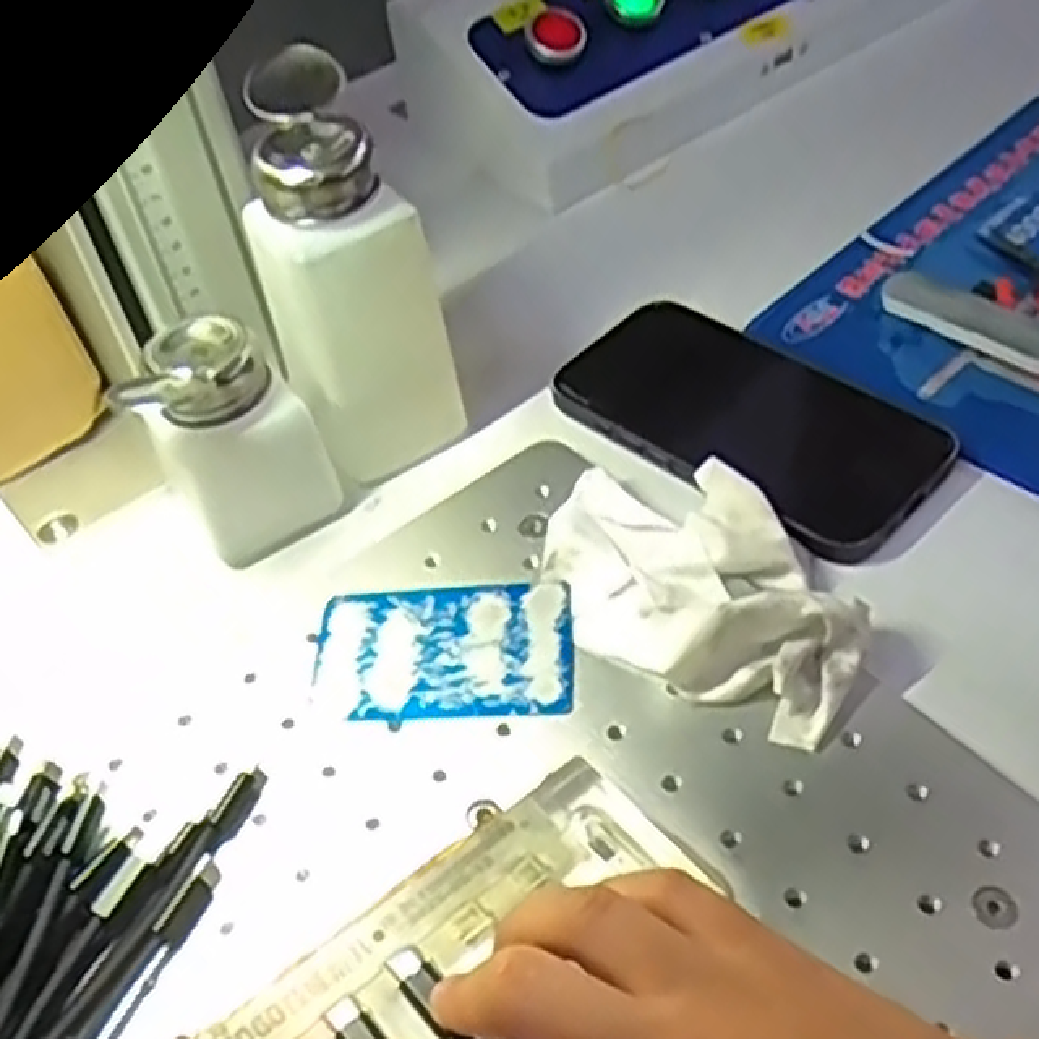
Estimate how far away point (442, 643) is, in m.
0.391
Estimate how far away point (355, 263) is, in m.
0.397
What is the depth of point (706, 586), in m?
0.376
